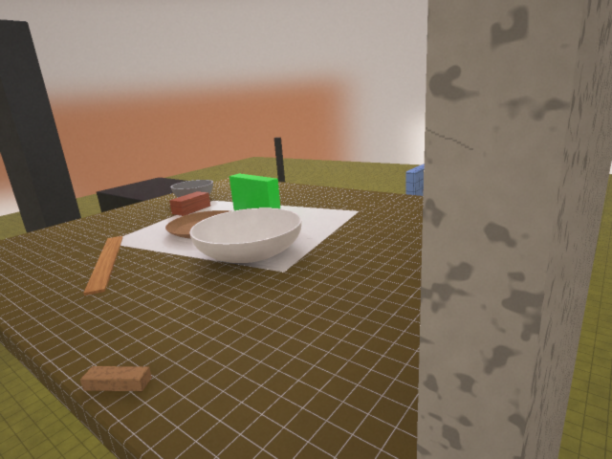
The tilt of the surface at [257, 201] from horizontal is 90°.
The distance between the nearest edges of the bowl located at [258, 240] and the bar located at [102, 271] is 11.7 cm.
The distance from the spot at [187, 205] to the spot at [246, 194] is 14.1 cm.
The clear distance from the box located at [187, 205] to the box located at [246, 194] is 9.0 cm.
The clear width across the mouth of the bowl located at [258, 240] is 15.2 cm.
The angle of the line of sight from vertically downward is 71°.
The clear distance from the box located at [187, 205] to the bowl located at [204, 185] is 0.8 cm.
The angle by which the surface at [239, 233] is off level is 34°.
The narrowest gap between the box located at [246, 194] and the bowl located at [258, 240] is 6.5 cm.
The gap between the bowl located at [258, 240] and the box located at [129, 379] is 18.8 cm.
